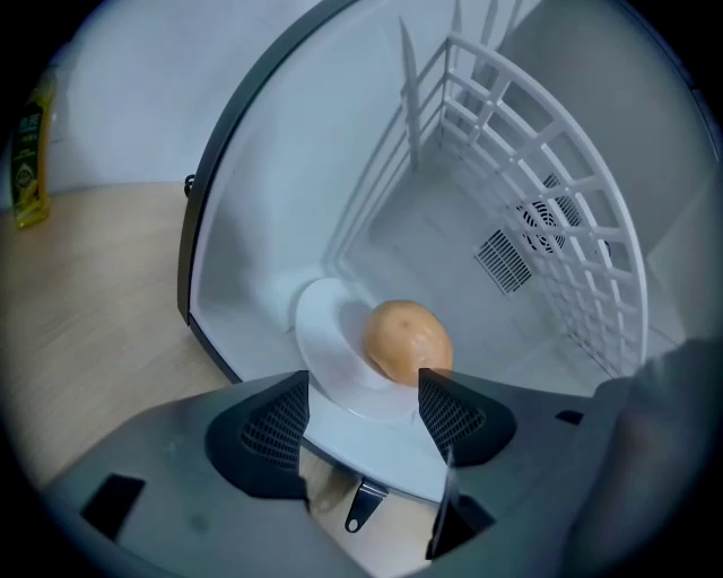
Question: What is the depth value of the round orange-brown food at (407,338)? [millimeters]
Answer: 126 mm

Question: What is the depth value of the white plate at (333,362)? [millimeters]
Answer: 123 mm

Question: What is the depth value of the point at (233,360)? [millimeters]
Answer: 78 mm

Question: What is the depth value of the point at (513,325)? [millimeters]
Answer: 208 mm

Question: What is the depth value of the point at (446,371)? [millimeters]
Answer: 76 mm

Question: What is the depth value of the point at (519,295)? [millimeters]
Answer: 196 mm

